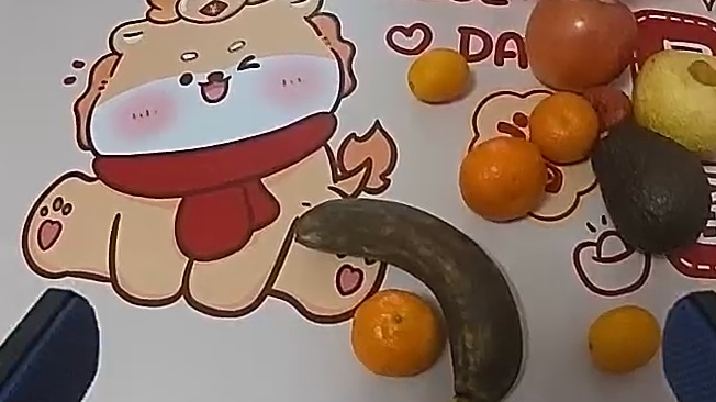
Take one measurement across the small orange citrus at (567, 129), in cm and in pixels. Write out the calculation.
Physical size ≈ 4.0 cm
Opposite edges: (542, 100), (589, 154)
Apparent size = √((589 − 542)² + (154 − 100)²) = 72 px
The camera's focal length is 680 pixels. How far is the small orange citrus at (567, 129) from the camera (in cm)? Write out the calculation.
Depth = focal length × physical size / apparent size = 680 × 4.0 / 72 = 37.8 cm
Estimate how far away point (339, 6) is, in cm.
46.4
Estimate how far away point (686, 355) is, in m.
0.101
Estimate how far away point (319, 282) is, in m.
0.338
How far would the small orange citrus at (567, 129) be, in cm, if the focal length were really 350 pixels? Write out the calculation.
Depth = focal length × physical size / apparent size = 350 × 4.0 / 72 = 19.4 cm
